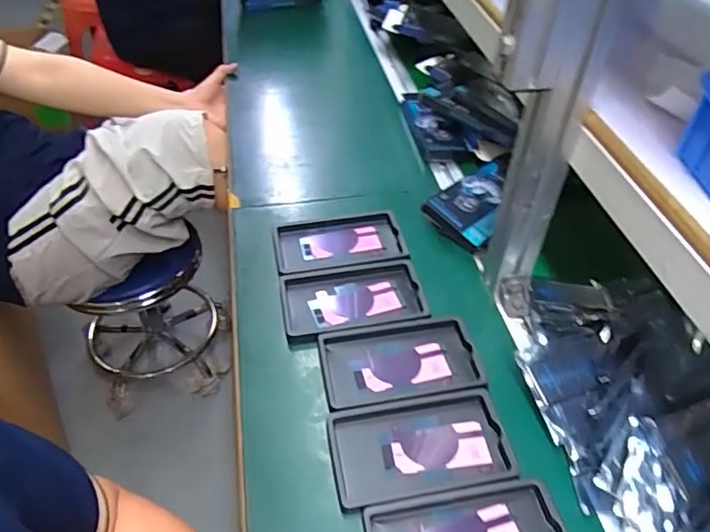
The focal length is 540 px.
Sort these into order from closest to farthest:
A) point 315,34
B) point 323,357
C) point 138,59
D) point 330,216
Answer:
point 323,357
point 330,216
point 315,34
point 138,59

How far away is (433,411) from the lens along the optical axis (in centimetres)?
51.8

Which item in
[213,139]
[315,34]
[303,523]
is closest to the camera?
[303,523]

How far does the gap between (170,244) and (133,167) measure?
18.4 cm

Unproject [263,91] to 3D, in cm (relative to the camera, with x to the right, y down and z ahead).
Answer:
(-16.5, -31.2, 99.0)

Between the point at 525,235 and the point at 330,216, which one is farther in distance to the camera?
the point at 330,216

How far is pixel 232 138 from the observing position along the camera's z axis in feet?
2.969

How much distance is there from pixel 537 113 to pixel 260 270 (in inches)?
13.91

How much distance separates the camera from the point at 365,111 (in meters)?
0.984

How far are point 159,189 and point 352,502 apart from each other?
64.0 centimetres

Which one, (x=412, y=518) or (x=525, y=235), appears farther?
(x=525, y=235)

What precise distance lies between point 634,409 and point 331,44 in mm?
978

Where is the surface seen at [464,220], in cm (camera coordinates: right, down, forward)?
(14.0, -5.6, 69.1)

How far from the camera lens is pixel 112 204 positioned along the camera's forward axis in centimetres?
88.1

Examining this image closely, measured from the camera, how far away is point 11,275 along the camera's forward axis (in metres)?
0.925

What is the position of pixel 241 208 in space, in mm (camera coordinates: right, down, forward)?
(-154, -77, 735)

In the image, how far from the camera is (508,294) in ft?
2.031

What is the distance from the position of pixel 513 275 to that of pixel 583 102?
0.658 ft

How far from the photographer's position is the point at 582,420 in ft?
1.609

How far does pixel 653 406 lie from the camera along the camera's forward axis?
1.551 feet

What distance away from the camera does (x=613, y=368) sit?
50.3 centimetres

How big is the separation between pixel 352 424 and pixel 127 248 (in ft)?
2.046

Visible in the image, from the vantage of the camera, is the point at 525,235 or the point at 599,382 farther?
the point at 525,235
